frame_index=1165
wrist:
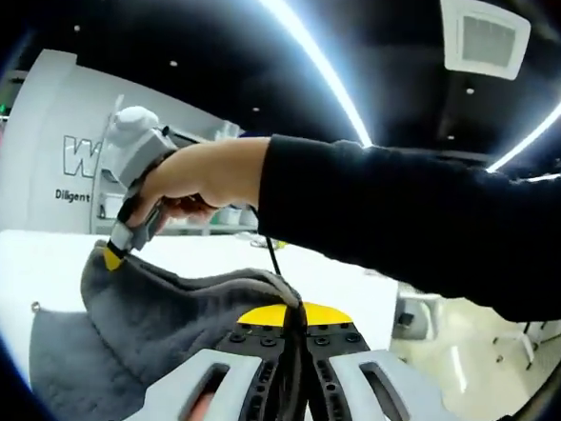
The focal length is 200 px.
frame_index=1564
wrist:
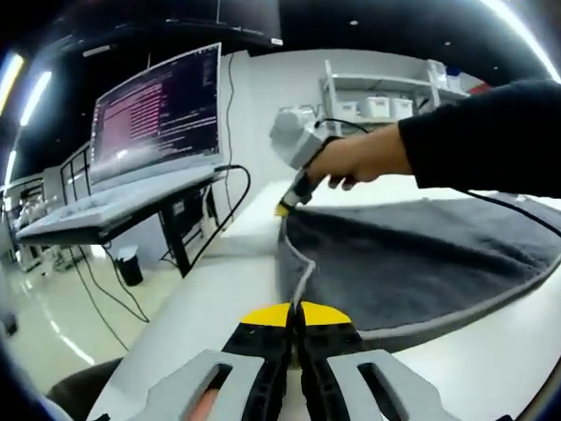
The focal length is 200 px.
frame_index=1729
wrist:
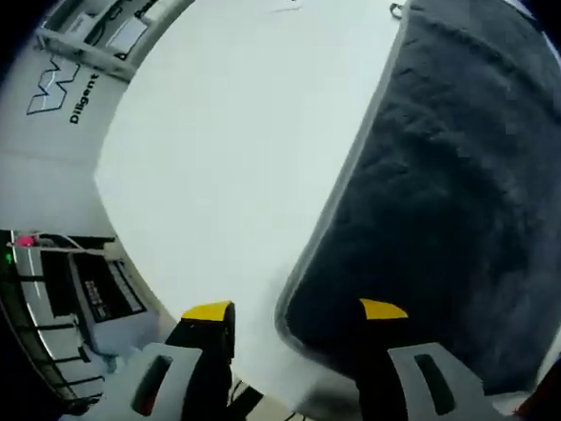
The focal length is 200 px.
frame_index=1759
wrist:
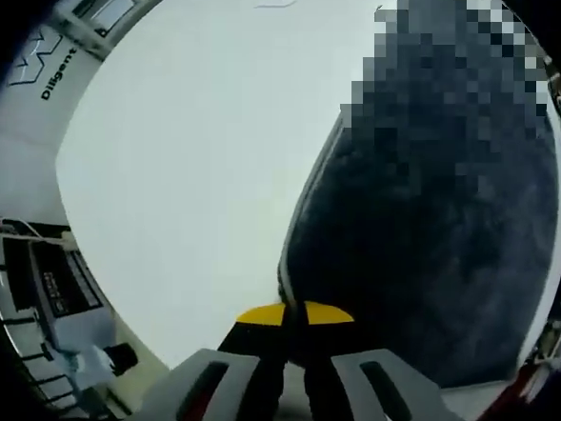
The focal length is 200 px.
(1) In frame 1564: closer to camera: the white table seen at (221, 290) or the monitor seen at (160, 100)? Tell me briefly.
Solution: the white table
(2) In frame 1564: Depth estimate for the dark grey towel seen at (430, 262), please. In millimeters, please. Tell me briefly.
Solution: Around 165 mm.
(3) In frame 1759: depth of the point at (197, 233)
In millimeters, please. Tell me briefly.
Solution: Maybe 156 mm.
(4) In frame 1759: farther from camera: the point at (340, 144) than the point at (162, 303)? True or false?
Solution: False
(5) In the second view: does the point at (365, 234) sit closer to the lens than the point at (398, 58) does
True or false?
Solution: True
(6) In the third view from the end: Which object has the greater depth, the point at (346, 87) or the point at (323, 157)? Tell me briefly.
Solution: The point at (346, 87) is farther.
